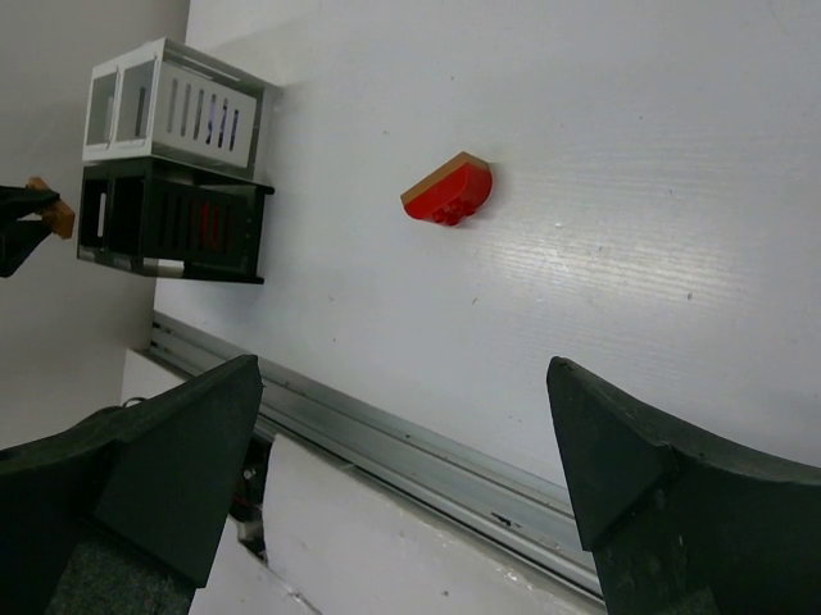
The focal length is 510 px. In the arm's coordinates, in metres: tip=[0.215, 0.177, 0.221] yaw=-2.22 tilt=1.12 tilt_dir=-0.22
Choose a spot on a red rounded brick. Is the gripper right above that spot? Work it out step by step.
Red rounded brick: at (447, 190)
Where the gripper would land: (635, 359)
Gap right in the image ~ -0.114 m
Gap up in the image ~ 0.118 m
Image right, in the arm's axes = (cos(yaw), sin(yaw)) = (cos(-2.22), sin(-2.22)) = (-0.605, -0.797)
Image up, in the arm's axes = (-sin(yaw), cos(yaw)) = (0.797, -0.605)
Move = gap right * image right + gap up * image up = -0.114 * (-0.605, -0.797) + 0.118 * (0.797, -0.605) = (0.163, 0.019) m
New position = tip + move = (0.215, 0.177) + (0.163, 0.019) = (0.378, 0.196) m
Length of the move = sqrt(0.163**2 + 0.019**2) = 0.164 m
Lined up (within 0.02 m)? 0.164 >= 0.02, so no
